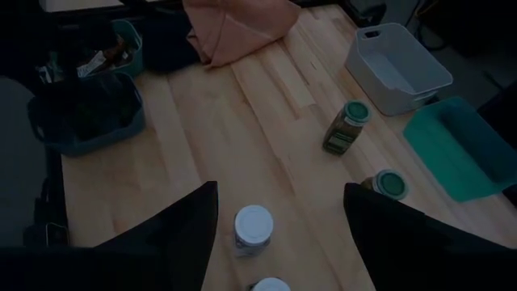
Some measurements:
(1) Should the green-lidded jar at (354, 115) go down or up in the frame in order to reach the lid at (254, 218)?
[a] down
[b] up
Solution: a
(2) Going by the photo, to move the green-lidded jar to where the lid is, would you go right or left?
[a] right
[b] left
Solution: b
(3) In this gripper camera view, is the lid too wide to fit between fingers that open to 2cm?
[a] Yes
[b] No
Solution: a
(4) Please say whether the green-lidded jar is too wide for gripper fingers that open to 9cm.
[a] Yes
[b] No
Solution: b
